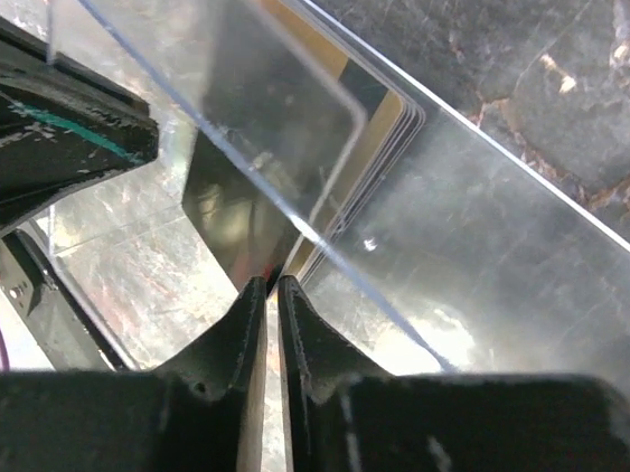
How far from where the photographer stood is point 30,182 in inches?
4.41

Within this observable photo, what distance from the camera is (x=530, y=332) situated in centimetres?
13.0

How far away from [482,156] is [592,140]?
23 mm

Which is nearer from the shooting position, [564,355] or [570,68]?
[570,68]

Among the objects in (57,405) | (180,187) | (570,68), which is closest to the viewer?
(57,405)

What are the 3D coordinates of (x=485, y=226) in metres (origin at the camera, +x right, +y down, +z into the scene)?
(0.043, -0.002, 0.126)

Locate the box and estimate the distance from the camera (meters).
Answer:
(431,217), 0.133 meters

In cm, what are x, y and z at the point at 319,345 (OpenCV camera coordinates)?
(0.1, 2.0, 9.1)

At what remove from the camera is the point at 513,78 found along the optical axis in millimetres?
108

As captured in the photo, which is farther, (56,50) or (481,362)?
(481,362)

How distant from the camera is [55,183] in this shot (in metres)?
0.117

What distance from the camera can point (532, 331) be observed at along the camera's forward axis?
130mm

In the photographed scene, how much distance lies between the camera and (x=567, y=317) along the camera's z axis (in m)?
0.123

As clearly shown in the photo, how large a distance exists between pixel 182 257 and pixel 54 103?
0.126 metres

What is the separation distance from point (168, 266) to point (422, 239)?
0.139m

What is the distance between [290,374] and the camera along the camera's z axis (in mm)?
78

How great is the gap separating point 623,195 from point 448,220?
3.9 centimetres

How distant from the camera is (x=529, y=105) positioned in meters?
0.108
